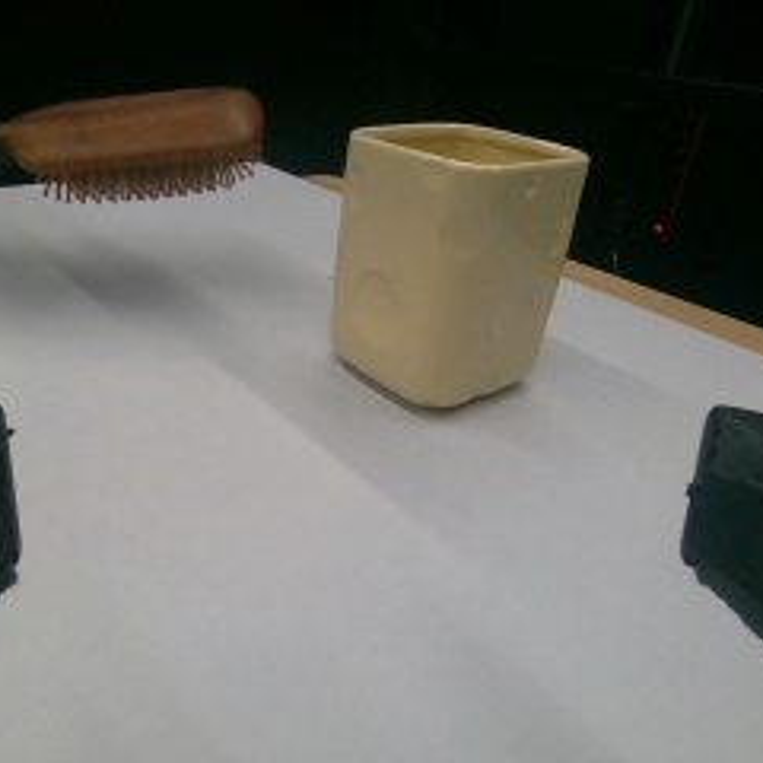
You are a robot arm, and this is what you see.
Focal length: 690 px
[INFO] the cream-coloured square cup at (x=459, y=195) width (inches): 3.8
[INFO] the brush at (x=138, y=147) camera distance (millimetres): 354
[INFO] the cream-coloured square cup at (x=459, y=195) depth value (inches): 10.1
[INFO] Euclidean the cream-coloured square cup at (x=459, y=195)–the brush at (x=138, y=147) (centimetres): 17.8
